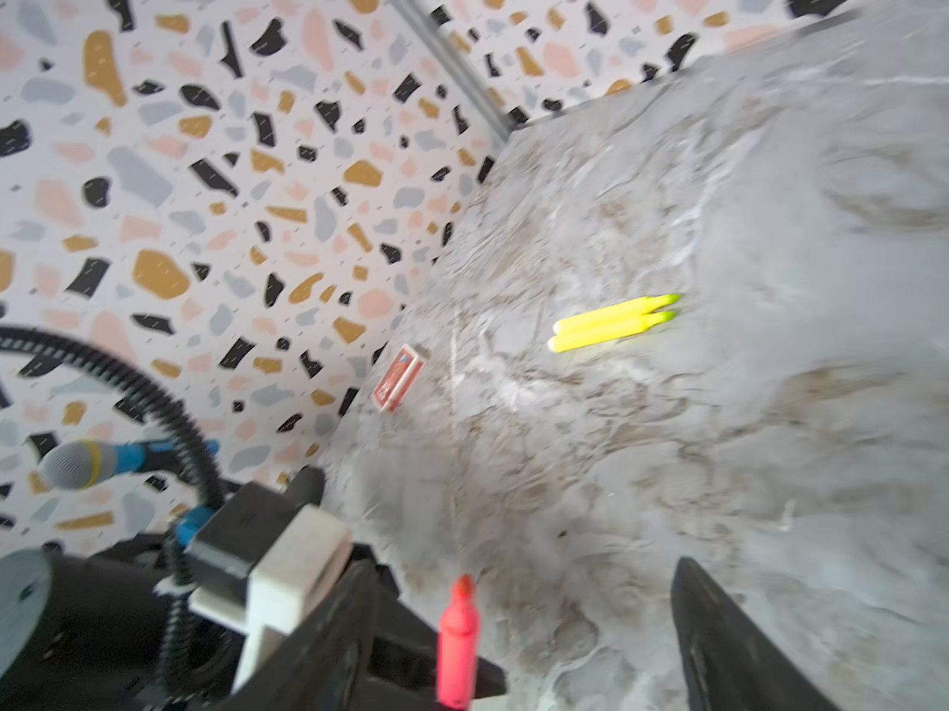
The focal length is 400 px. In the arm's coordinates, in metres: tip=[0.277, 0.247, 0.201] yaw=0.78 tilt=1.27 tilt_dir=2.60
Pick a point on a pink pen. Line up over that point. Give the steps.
Pink pen: at (459, 626)
Spot straight below the gripper: (748, 654)
Offset right in the image ≈ -0.069 m
Offset up in the image ≈ 0.004 m
Image right, in the arm's axes = (cos(yaw), sin(yaw)) = (cos(0.78), sin(0.78)) = (0.711, 0.703)
Image up, in the arm's axes = (-sin(yaw), cos(yaw)) = (-0.703, 0.711)
Move = offset right × image right + offset up × image up = -0.069 × (0.711, 0.703) + 0.004 × (-0.703, 0.711) = (-0.052, -0.046) m
Goal = tip + move = (0.277, 0.247) + (-0.052, -0.046) = (0.225, 0.201) m
Length of the move = √((-0.052)² + (-0.046)²) = 0.069 m
Lined up already (within 0.02 m)? 0.069 ≥ 0.02, so no
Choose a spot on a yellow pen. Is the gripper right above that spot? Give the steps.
Yellow pen: at (602, 332)
Spot straight below the gripper: (748, 654)
Offset right in the image ≈ -0.039 m
Offset up in the image ≈ 0.222 m
Image right, in the arm's axes = (cos(yaw), sin(yaw)) = (cos(0.78), sin(0.78)) = (0.711, 0.703)
Image up, in the arm's axes = (-sin(yaw), cos(yaw)) = (-0.703, 0.711)
Move = offset right × image right + offset up × image up = -0.039 × (0.711, 0.703) + 0.222 × (-0.703, 0.711) = (-0.184, 0.130) m
Goal = tip + move = (0.277, 0.247) + (-0.184, 0.130) = (0.093, 0.377) m
Length of the move = √((-0.184)² + 0.130²) = 0.225 m
Lined up (within 0.02 m)? 0.225 ≥ 0.02, so no
